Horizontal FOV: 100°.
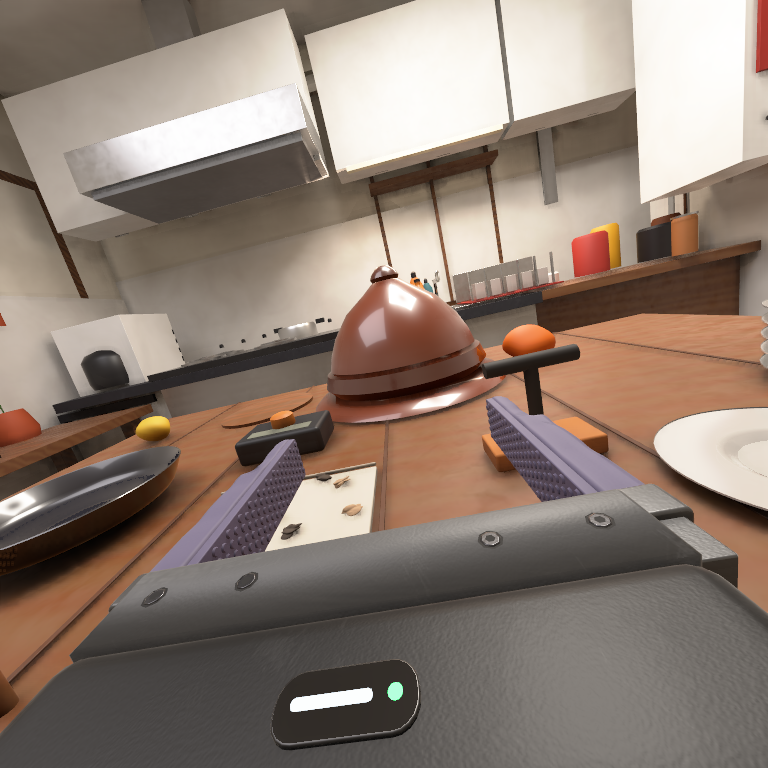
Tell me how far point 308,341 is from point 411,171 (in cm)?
169.3

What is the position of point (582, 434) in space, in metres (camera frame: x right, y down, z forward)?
(0.218, 0.055, 0.348)

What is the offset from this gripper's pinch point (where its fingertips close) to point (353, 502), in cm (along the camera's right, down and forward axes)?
(-3.8, 9.9, 16.4)

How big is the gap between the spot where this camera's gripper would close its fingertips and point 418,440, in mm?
310

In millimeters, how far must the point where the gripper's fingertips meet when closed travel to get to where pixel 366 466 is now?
249

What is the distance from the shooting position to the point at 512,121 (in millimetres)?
2025

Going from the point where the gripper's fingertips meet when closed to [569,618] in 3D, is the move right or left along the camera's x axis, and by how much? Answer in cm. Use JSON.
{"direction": "right", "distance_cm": 2.1}

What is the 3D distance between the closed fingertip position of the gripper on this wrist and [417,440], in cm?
31.0

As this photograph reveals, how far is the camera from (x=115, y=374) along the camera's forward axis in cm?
201.3

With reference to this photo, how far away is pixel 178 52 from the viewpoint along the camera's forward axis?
1.80m

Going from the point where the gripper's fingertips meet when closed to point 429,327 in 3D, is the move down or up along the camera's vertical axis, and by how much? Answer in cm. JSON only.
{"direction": "up", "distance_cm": 14.5}

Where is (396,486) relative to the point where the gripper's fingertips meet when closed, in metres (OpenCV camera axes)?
(0.010, 0.090, 0.191)

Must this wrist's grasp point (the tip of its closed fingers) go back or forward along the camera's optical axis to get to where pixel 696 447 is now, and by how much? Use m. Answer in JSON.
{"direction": "forward", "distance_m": 0.113}

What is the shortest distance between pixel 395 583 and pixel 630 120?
3.54 m

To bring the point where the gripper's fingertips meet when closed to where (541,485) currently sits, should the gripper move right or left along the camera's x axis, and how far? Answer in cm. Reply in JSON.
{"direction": "right", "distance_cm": 5.2}

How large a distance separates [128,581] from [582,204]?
323.7 centimetres

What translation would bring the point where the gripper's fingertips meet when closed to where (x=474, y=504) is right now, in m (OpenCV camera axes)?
(0.084, 0.087, 0.127)

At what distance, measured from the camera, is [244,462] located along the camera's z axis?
0.53 m

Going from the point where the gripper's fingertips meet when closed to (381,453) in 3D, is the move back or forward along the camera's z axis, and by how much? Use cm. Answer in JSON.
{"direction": "forward", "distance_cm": 28.7}

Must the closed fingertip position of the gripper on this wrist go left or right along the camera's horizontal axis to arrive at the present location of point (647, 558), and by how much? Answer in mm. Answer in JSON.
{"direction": "right", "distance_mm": 37}
